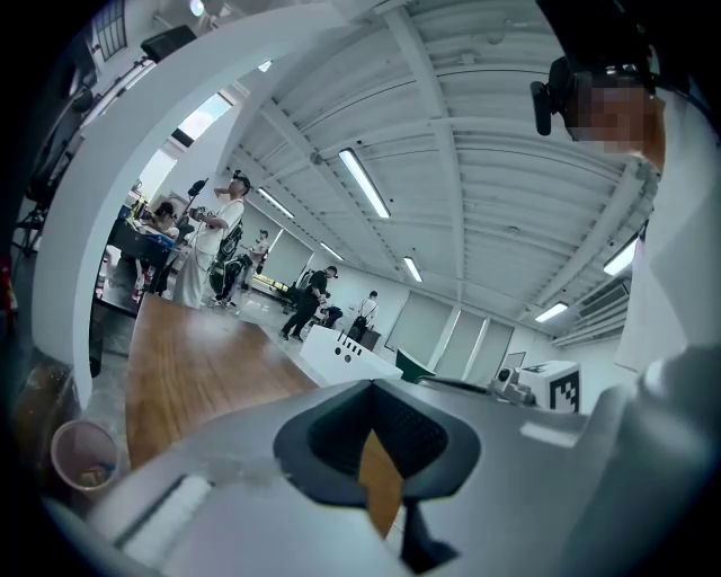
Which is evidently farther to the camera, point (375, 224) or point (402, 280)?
point (402, 280)

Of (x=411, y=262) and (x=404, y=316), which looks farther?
(x=404, y=316)

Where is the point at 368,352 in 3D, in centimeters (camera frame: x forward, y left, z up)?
(249.3, -3.5, -90.9)

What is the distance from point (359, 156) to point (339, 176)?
2.203 feet

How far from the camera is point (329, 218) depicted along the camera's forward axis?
4135 mm

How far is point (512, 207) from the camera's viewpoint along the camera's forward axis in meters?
1.553

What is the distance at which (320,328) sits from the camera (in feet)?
8.566

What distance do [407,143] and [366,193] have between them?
83.2 cm

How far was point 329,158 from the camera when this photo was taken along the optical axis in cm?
217.7

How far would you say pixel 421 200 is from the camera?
2.277m

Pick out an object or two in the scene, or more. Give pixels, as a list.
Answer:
- bin (85, 454)

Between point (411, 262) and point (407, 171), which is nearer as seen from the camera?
point (407, 171)

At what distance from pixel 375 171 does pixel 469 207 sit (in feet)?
4.552

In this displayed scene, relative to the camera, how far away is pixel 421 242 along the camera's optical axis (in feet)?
10.993

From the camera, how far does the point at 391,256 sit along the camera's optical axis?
14.320 feet

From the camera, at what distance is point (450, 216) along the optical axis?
231.7 centimetres

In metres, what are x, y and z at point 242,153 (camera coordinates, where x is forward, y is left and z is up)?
(2.526, 2.624, 2.942)

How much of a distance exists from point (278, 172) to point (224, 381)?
12.308 feet
